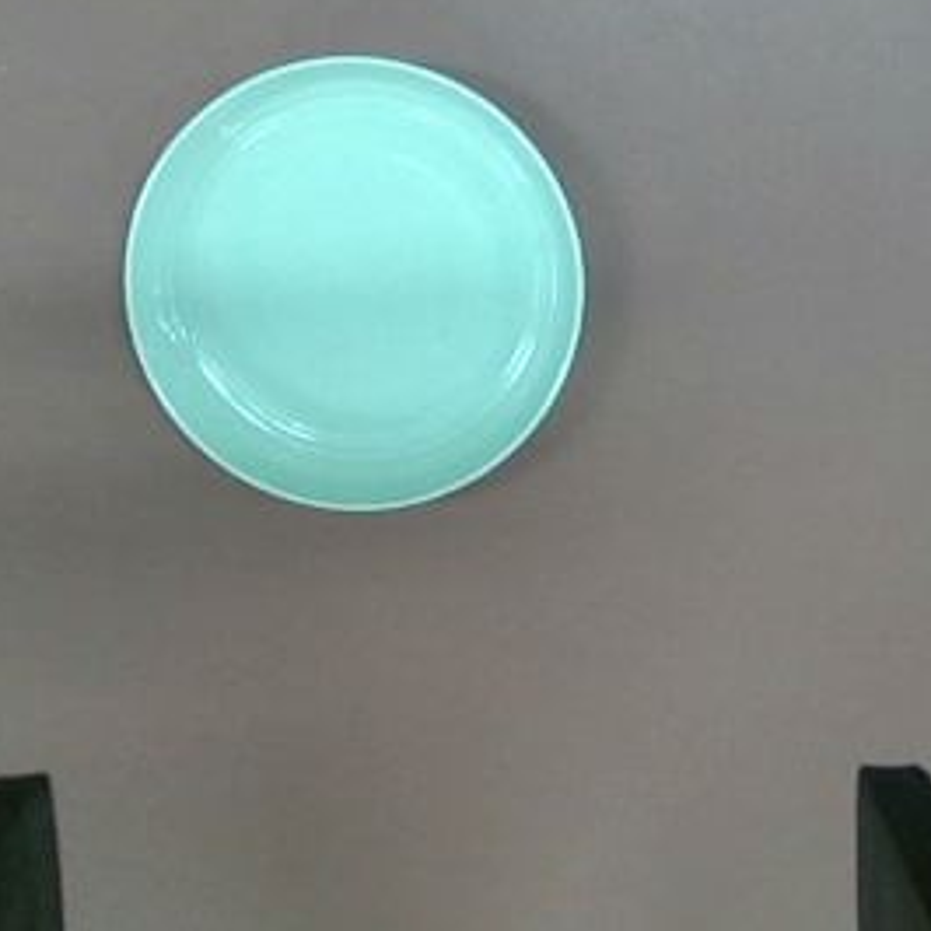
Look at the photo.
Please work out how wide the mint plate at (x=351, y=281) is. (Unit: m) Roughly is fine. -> 0.20 m.
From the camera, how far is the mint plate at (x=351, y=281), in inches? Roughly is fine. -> 24 in.
